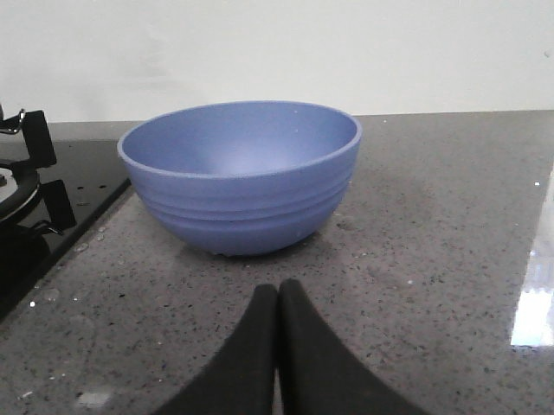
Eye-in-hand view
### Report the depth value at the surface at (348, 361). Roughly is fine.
The range from the camera to the surface at (348, 361) is 75 mm.

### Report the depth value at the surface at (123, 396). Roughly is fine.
The range from the camera to the surface at (123, 396) is 183 mm.

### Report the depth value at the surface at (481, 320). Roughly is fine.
The range from the camera to the surface at (481, 320) is 214 mm.

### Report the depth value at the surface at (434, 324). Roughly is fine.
The range from the camera to the surface at (434, 324) is 212 mm.

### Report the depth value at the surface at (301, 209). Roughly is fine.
The range from the camera to the surface at (301, 209) is 230 mm.

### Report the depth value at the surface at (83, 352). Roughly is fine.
The range from the camera to the surface at (83, 352) is 208 mm.

